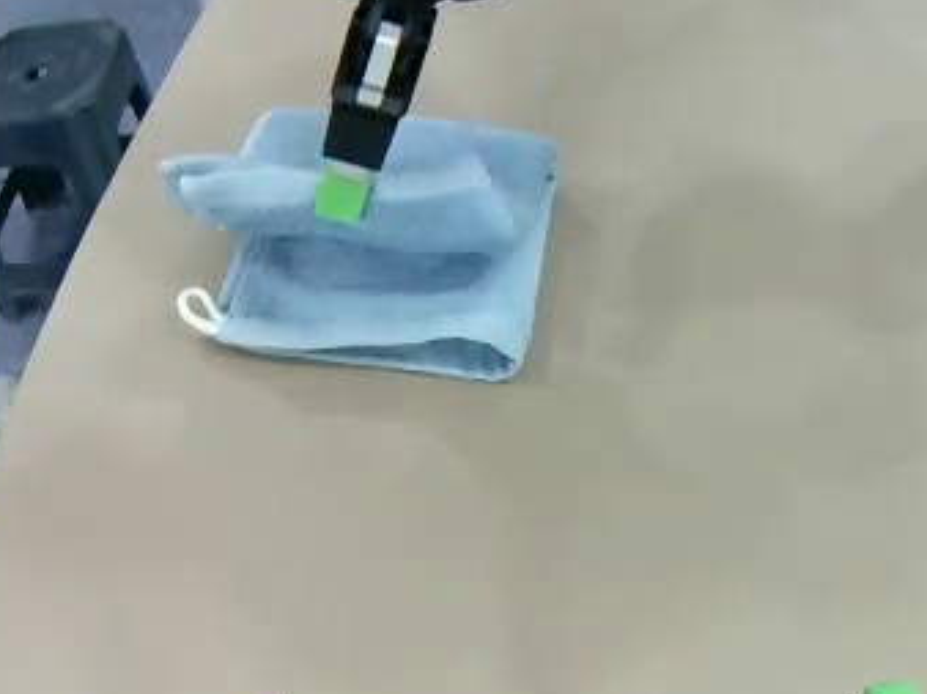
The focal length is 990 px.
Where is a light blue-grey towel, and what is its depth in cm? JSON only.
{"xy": [423, 289], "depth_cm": 53.1}
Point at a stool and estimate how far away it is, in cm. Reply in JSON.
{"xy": [45, 97], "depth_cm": 128.3}
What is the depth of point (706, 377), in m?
0.52
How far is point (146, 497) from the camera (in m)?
0.45
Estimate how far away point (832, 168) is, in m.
0.63
